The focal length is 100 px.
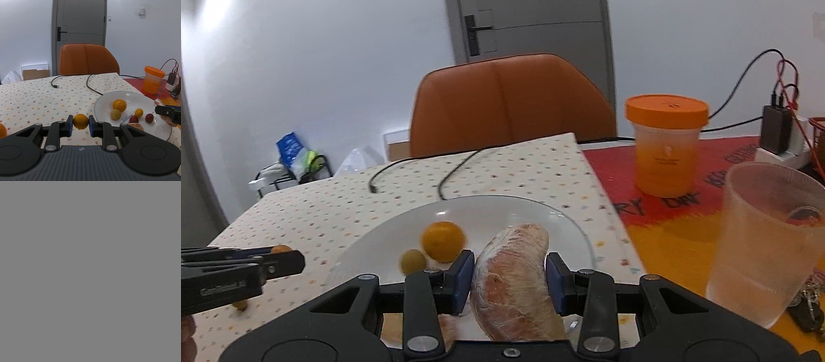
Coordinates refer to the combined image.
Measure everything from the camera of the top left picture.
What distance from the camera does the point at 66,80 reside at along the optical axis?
0.447 meters

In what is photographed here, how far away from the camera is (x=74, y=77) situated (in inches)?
19.16

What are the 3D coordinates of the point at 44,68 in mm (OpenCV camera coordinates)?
(-729, -356, 1506)

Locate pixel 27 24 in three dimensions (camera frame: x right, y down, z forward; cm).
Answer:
(-92.6, -102.2, 111.3)

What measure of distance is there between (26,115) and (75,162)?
251 millimetres

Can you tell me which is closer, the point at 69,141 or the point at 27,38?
the point at 69,141

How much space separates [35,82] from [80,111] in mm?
273

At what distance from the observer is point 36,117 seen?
0.233m

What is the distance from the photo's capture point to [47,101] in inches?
11.67

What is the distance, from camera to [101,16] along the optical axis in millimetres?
1424

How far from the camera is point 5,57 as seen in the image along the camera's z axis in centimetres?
119.0

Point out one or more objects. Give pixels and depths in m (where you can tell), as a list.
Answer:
- small orange fruit (81, 121): 0.127 m
- white plate (163, 132): 0.210 m
- yellow-green fruit (115, 114): 0.237 m
- orange chair (88, 60): 0.693 m
- peeled segment (135, 126)
- small yellow fruit (138, 112): 0.249 m

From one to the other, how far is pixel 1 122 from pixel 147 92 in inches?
21.79

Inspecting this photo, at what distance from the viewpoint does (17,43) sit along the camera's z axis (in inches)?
46.84

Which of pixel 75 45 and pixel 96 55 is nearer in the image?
pixel 75 45

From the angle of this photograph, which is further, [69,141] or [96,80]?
[96,80]

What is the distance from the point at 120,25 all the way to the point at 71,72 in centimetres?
114.7

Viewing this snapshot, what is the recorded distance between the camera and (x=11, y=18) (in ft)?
3.115
